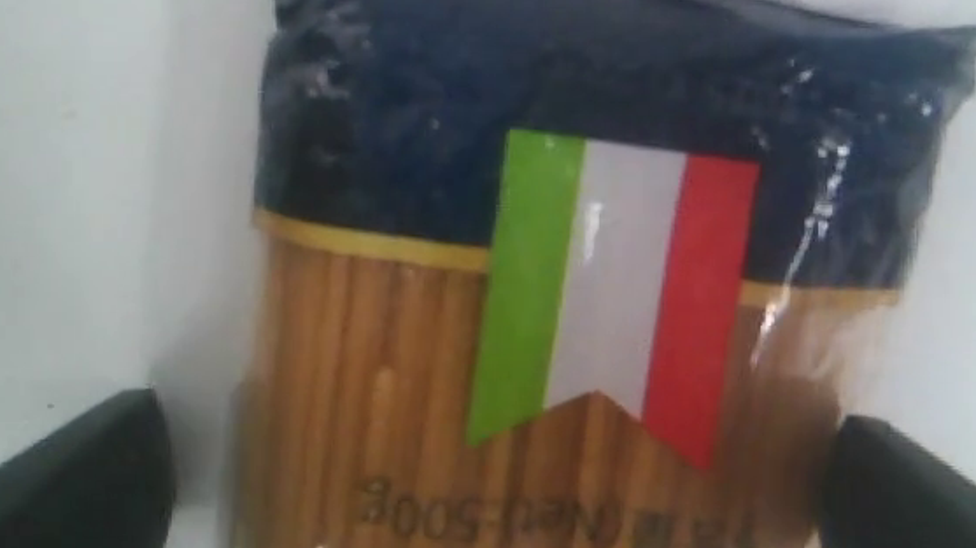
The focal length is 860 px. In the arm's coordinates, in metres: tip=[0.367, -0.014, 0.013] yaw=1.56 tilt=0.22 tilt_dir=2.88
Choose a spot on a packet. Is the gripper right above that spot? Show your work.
Packet: pixel (388, 421)
Where the gripper would land: (518, 503)
Error right in the image ≈ -0.016 m
Error up in the image ≈ 0.018 m
Image right, in the arm's axes = (cos(yaw), sin(yaw)) = (cos(1.56), sin(1.56)) = (0.011, 1.000)
Image up, in the arm's axes = (-sin(yaw), cos(yaw)) = (-1.000, 0.011)
Move = error right × image right + error up × image up = -0.016 × (0.011, 1.000) + 0.018 × (-1.000, 0.011) = (-0.018, -0.016) m
Target = tip + move = (0.367, -0.014) + (-0.018, -0.016) = (0.349, -0.030) m
Distance to move = √((-0.018)² + (-0.016)²) = 0.024 m
Lined up (within 0.02 m)? 0.024 ≥ 0.02, so no
